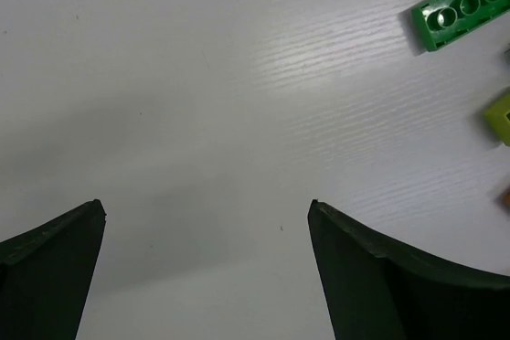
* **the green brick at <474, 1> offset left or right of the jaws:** 174 millimeters to the right
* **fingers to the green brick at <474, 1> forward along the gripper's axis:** 149 millimeters
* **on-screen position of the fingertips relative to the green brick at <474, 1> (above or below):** below
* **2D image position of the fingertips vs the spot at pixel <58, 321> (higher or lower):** higher
